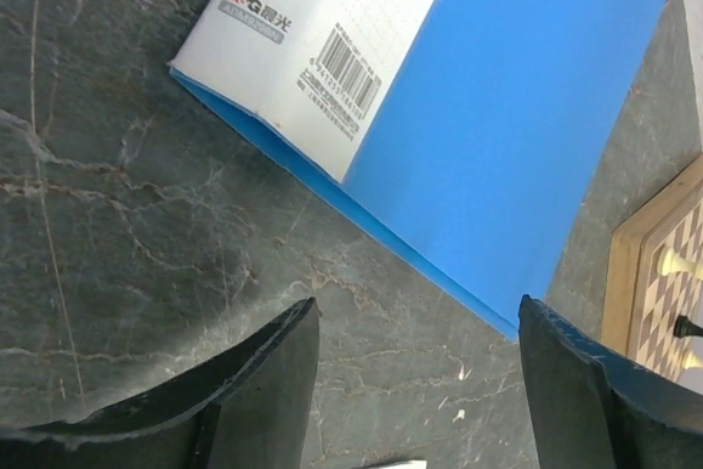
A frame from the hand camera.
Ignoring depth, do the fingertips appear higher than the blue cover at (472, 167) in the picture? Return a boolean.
False.
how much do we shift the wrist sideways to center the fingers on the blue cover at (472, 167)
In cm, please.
Right by 2.2 cm.
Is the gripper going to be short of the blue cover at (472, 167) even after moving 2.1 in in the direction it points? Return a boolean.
True
